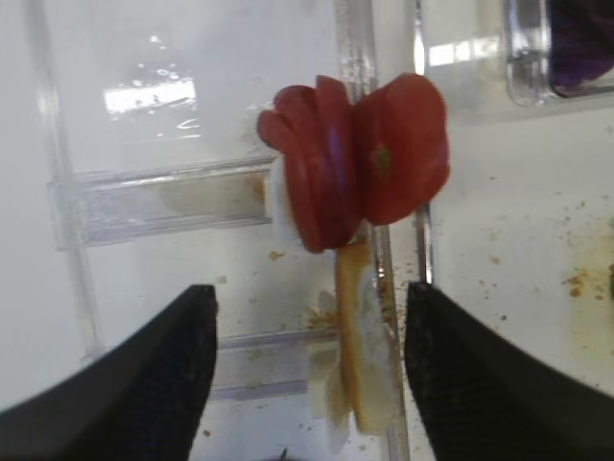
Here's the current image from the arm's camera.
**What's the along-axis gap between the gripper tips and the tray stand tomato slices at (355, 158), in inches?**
about 4.1 inches

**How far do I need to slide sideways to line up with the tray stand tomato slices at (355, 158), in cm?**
2.1 centimeters to the right

